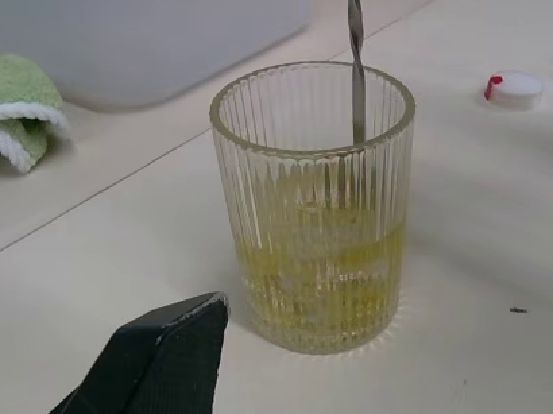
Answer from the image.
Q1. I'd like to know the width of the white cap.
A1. 40 millimeters

